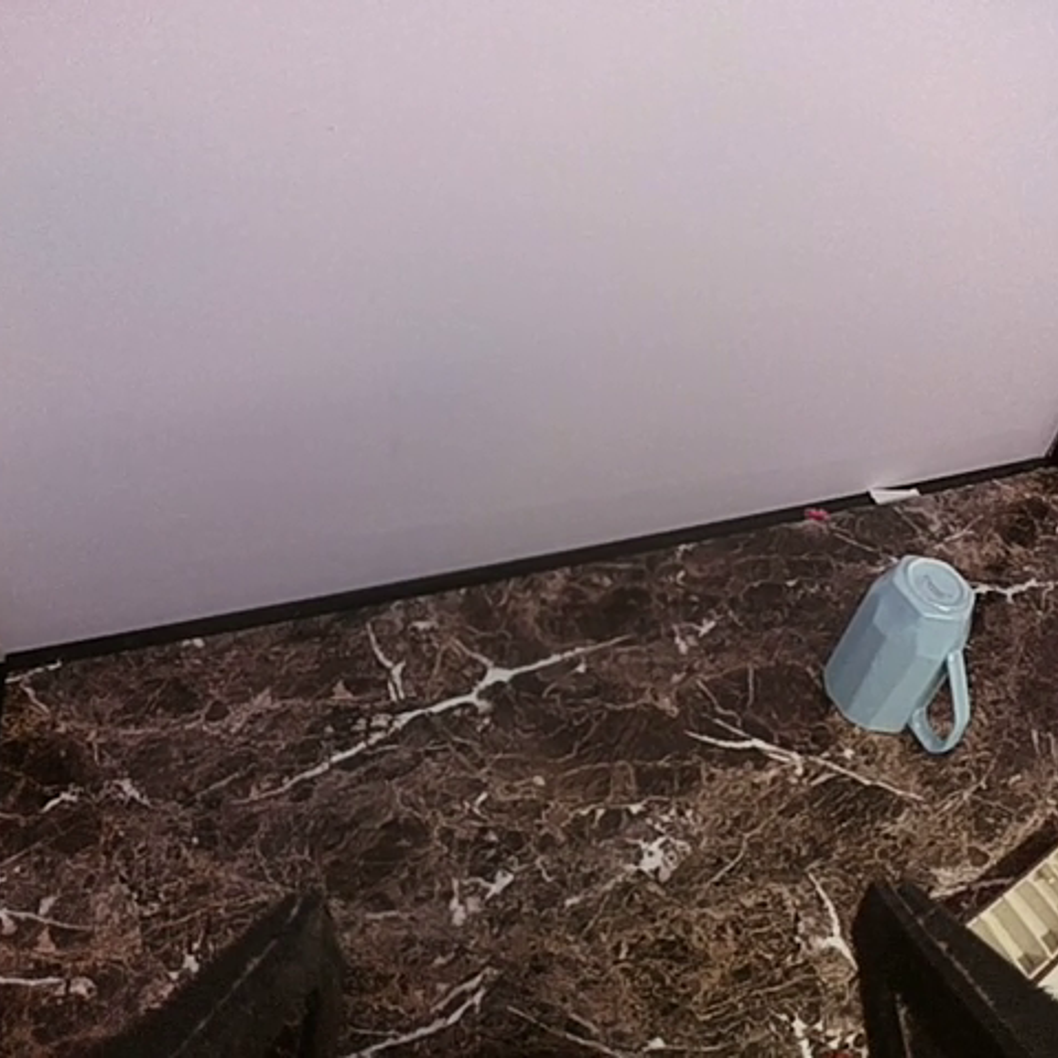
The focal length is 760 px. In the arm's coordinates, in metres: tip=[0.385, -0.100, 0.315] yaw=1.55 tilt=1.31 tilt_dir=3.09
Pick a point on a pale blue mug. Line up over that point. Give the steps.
Pale blue mug: at (893, 660)
Where the gripper would land: below the picture
Offset right in the picture ~ 0.225 m
Offset up in the picture ~ 0.268 m
Picture right, in the arm's axes = (cos(yaw), sin(yaw)) = (cos(1.55), sin(1.55)) = (0.021, 1.000)
Picture up, in the arm's axes = (-sin(yaw), cos(yaw)) = (-1.000, 0.021)
Move = offset right * picture right + offset up * picture up = 0.225 * (0.021, 1.000) + 0.268 * (-1.000, 0.021) = (-0.263, 0.231) m
Goal = tip + move = (0.385, -0.100) + (-0.263, 0.231) = (0.122, 0.131) m
Length of the move = sqrt((-0.263)**2 + 0.231**2) = 0.350 m
Lined up already (within 0.02 m)? 0.350 >= 0.02, so no
